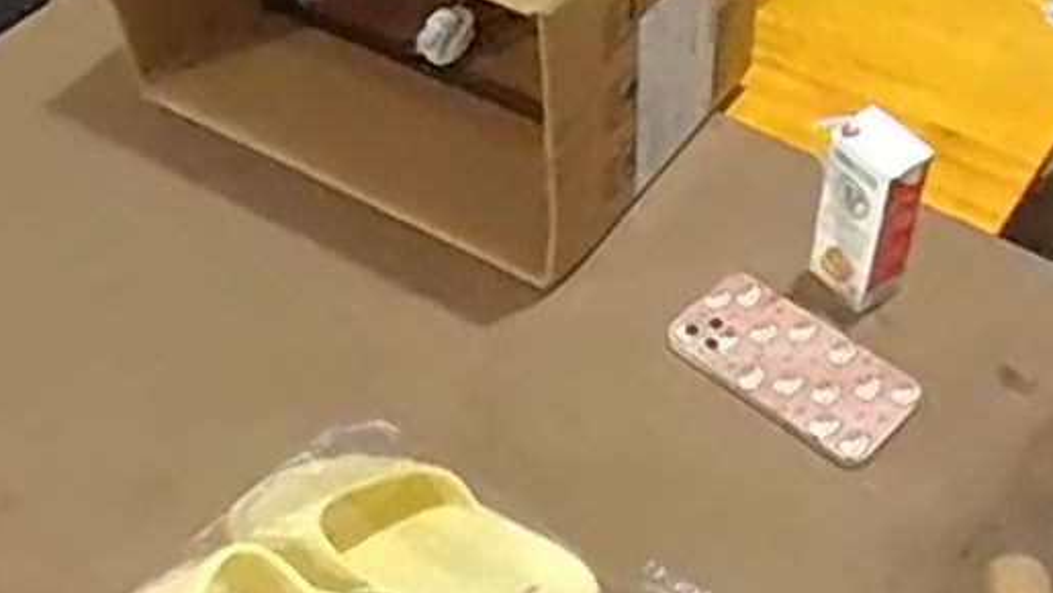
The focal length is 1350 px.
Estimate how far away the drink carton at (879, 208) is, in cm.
89.1
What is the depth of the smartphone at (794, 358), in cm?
88.7
